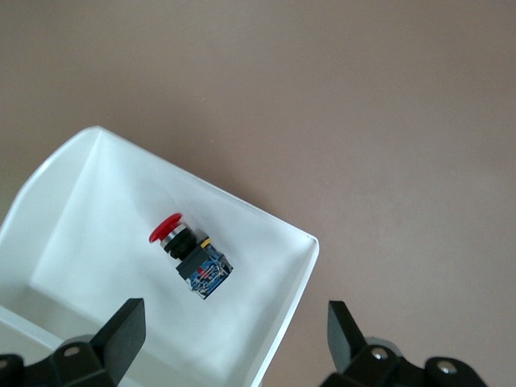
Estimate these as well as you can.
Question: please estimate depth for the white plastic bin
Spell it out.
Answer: thirty-three centimetres

